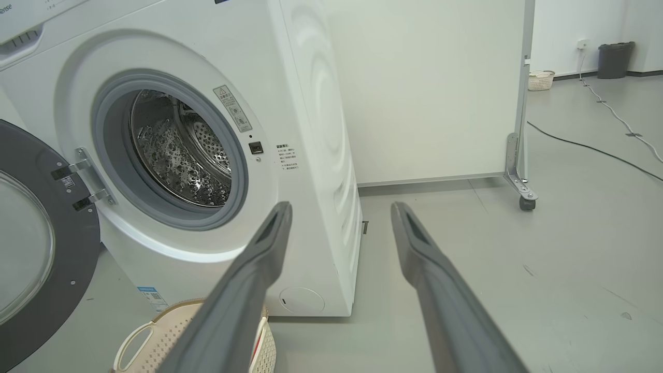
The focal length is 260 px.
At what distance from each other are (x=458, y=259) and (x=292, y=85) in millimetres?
654

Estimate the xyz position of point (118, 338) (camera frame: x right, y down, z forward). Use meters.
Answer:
(-0.602, 0.382, 0.711)

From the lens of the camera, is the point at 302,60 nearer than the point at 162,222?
Yes

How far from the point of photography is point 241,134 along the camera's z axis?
432mm

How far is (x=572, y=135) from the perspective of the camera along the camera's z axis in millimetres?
1311

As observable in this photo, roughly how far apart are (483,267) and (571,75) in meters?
3.258

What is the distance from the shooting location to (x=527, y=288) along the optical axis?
0.602 meters

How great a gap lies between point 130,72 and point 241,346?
529mm

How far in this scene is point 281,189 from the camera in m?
0.448

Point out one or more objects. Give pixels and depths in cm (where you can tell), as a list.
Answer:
- small basket (541, 80): 230.6 cm
- dark bin (616, 59)

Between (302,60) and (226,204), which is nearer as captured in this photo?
(302,60)

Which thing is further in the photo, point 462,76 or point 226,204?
point 462,76

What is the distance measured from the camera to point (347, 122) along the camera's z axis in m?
0.981

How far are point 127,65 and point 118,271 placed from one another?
38.08 inches

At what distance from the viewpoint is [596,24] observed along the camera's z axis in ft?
7.563

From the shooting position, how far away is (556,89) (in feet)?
7.342

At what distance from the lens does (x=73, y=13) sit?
1.173 ft

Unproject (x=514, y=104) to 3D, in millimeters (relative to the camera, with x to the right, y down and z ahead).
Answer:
(627, -342, 841)
